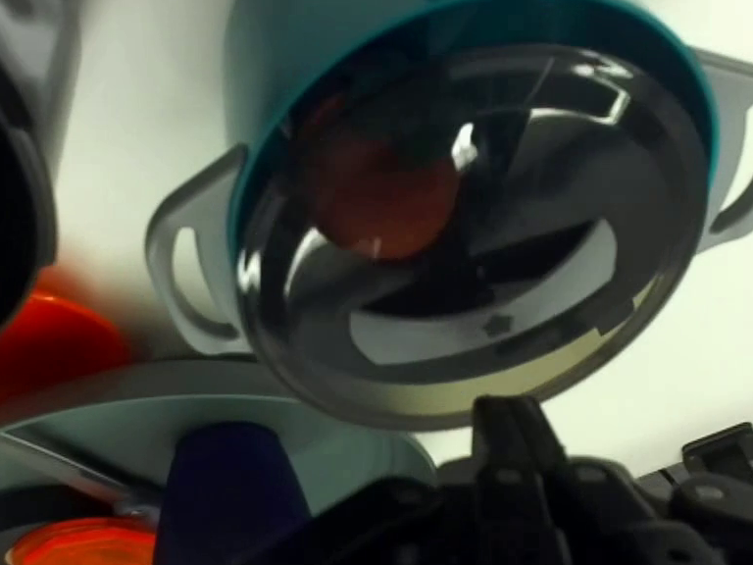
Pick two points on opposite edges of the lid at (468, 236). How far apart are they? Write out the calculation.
Physical span: about 10.5 cm
Edge pixels: (242, 305), (708, 165)
Span in the image = sqrt((708 - 242)^2 + (305 - 165)^2) = 487 px
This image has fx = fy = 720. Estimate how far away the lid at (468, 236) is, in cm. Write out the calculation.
Depth = focal length * physical span / span in the image = 720 * 10.5 / 487 = 15.5 cm
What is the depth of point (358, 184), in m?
0.145
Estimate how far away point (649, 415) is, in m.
0.417
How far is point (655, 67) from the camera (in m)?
0.137
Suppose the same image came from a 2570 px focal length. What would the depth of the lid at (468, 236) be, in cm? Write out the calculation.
Depth = focal length * physical span / span in the image = 2570 * 10.5 / 487 = 55.4 cm
